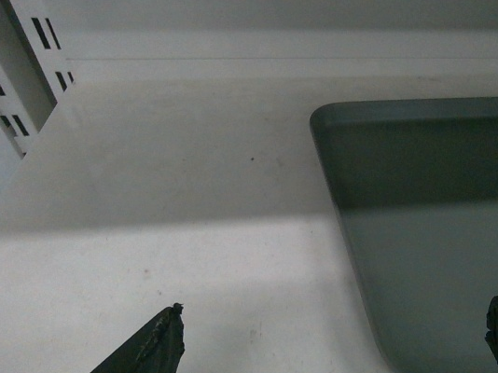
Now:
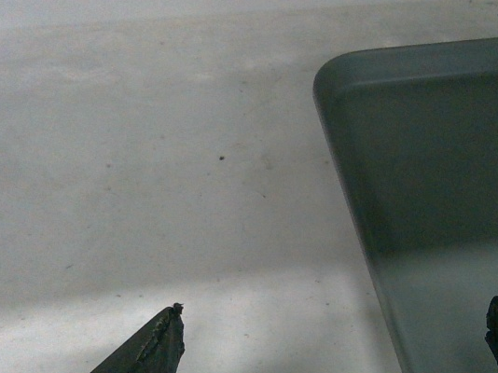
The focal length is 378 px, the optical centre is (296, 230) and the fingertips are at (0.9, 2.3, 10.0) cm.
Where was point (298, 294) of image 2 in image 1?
[295, 226]
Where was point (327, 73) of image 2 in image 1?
[320, 114]
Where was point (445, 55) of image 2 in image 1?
[394, 107]
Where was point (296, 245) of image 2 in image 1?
[295, 204]
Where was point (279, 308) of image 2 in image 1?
[284, 232]
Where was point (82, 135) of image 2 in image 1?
[166, 143]
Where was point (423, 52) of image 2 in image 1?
[380, 105]
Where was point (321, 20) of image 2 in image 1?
[317, 85]
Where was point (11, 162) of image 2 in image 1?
[124, 155]
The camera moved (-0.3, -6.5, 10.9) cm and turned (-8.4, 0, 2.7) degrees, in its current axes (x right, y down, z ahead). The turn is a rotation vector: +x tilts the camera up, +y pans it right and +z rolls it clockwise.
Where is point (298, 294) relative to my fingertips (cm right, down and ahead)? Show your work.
Same point in image 1: (295, 226)
Lens distortion: small
Corrected for the turn = (295, 226) rotated by (8.4, 0, -2.7) degrees = (293, 170)
Disparity in y = 170 - 294 = -124 px
Pixels from centre = 170 - 230 = -60 px
Depth = (focal length × move down - pixels from centre × move ahead) / disparity = (378 × (-6.5) - (-60) × 10.9) / (-124) = (-2457 - (-654)) / (-124) = -1803 / (-124) = 14.5 cm
Right of the camera = (x - centre x) × depth / focal length = (298 - 296) × 14.5 / 378 = 0.1 cm
Down from the camera = (y - centre y) × depth / focal length = (294 - 230) × 14.5 / 378 = 2.5 cm
From the fingertips = (right, down, depth) - fingertips = (0.1, 2.5, 14.5) - (0.9, 2.3, 10.0) = (-0.8, 0.2, 4.5) cm
Between the fingers? no
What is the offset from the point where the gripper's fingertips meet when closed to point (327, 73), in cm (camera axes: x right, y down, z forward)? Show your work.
Same point in image 1: (320, 114)
Lens distortion: small
Corrected for the turn = (320, 114) rotated by (8.4, 0, -2.7) degrees = (314, 49)
Disparity in y = 49 - 73 = -24 px
Pixels from centre = 49 - 230 = -181 px
Depth = (focal length × move down - pixels from centre × move ahead) / disparity = (378 × (-6.5) - (-181) × 10.9) / (-24) = (-2457 - (-1972.9)) / (-24) = -484.1 / (-24) = 20.2 cm
Right of the camera = (x - centre x) × depth / focal length = (327 - 296) × 20.2 / 378 = 1.7 cm
Down from the camera = (y - centre y) × depth / focal length = (73 - 230) × 20.2 / 378 = -8.4 cm
From the fingertips = (right, down, depth) - fingertips = (1.7, -8.4, 20.2) - (0.9, 2.3, 10.0) = (0.8, -10.7, 10.2) cm
Between the fingers? no
